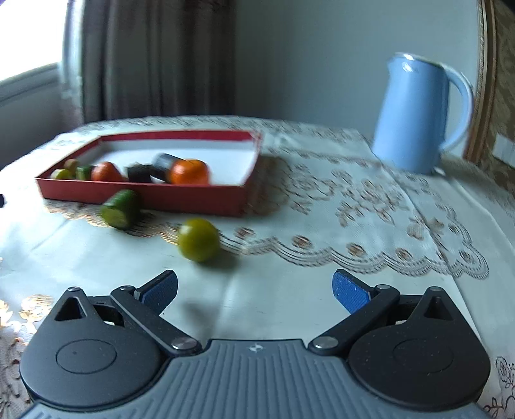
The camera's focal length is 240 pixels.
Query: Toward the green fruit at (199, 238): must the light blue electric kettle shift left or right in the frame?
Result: Left
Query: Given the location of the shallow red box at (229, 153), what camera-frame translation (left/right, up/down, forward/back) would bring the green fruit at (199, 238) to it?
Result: Right by 0.1 cm / up by 11.4 cm / forward by 19.9 cm
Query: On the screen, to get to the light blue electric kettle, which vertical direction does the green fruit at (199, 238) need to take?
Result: Up
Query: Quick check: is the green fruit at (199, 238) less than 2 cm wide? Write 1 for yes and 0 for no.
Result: 0
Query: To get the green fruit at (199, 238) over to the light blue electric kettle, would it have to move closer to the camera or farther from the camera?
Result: Farther
